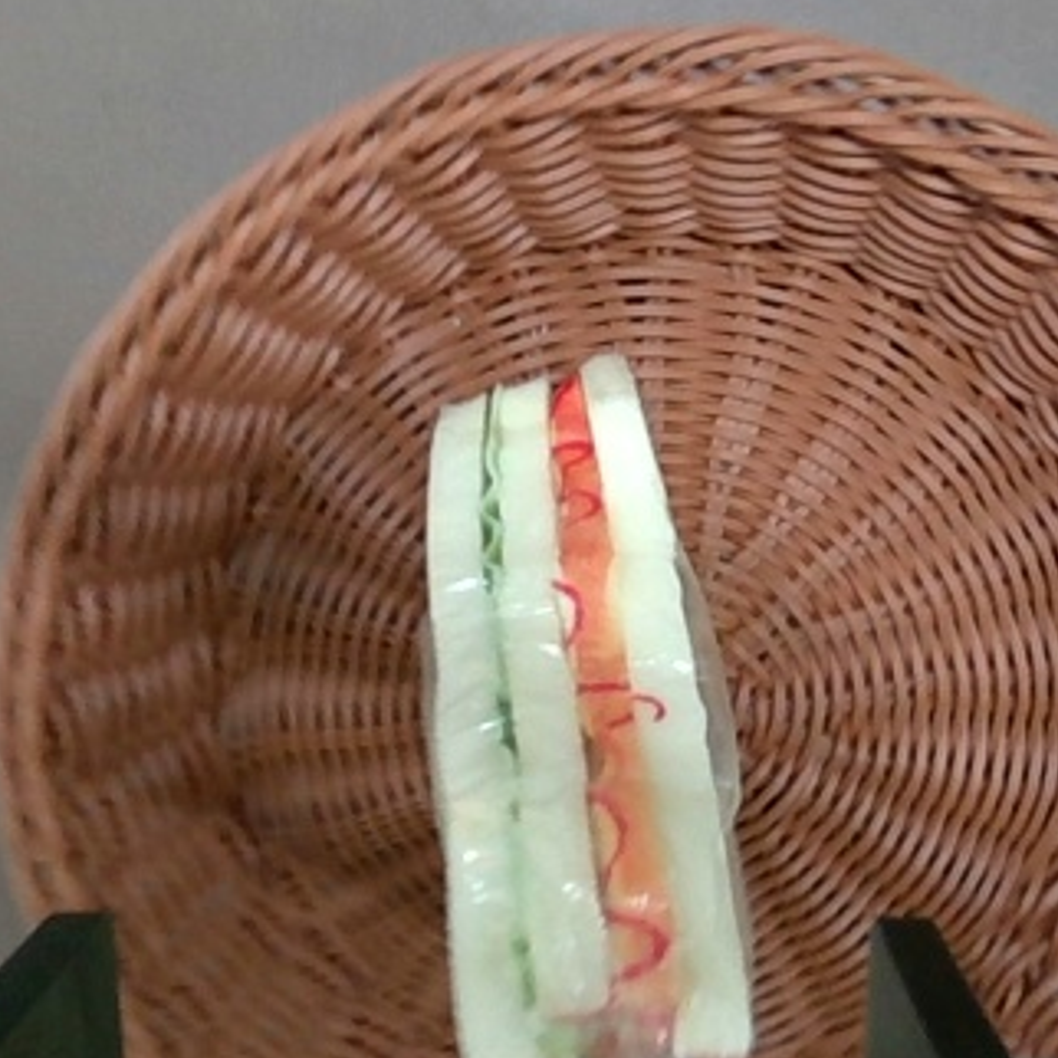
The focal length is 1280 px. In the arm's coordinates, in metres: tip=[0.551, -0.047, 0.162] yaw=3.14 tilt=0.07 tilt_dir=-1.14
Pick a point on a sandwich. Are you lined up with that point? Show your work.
Sandwich: pixel (573, 773)
Spot straight below the gripper: (533, 805)
Gap right in the picture ≈ 0.006 m
Gap up in the picture ≈ 0.004 m
Picture right, in the arm's axes = (cos(yaw), sin(yaw)) = (cos(3.14), sin(3.14)) = (-1.000, 0.002)
Picture up, in the arm's axes = (-sin(yaw), cos(yaw)) = (-0.002, -1.000)
Move = gap right · picture right + gap up · picture up = 0.006 · (-1.000, 0.002) + 0.004 · (-0.002, -1.000) = (-0.006, -0.004) m
Goal = tip + move = (0.551, -0.047) + (-0.006, -0.004) = (0.545, -0.051) m
Distance to move = √((-0.006)² + (-0.004)²) = 0.007 m
Lined up (within 0.02 m)? 0.007 < 0.02, so yes
